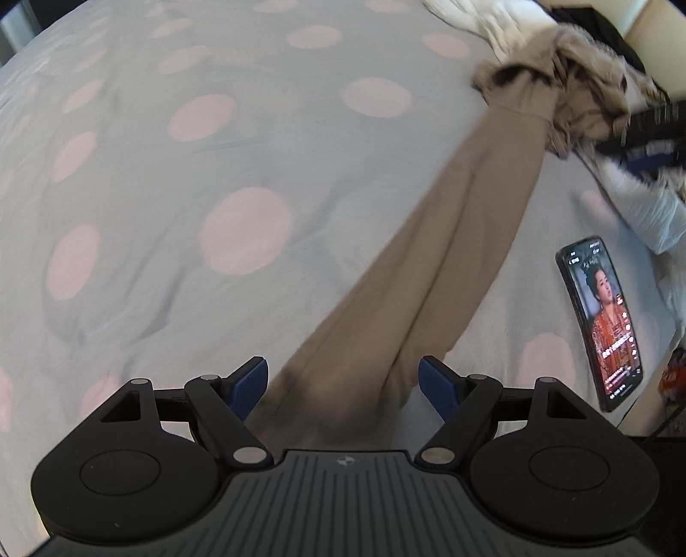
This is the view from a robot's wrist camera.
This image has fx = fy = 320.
In terms of depth, which comes first from the camera: the lit phone near (x=600, y=321) or the surface at (x=129, y=99)? -> The lit phone near (x=600, y=321)
If I'm looking through this camera, how far away is the tan garment near (x=428, y=256)? Answer in cm. -> ~23 cm
From where this photo was taken, how far away is the surface at (x=240, y=82)? Answer in cm. -> ~29 cm
Which of these two is further from the camera: the pink-dotted pale bedcover near (x=214, y=171), the surface at (x=331, y=91)? -> The surface at (x=331, y=91)
How far back from the surface at (x=232, y=336) is the surface at (x=117, y=70) along the optical axis? Answer in cm. -> ~9 cm
Could you estimate how far the surface at (x=483, y=263) is from the camera? Answer in cm. -> ~23 cm
For this image, determine the depth of the surface at (x=382, y=302). Answer in cm. -> ~22 cm
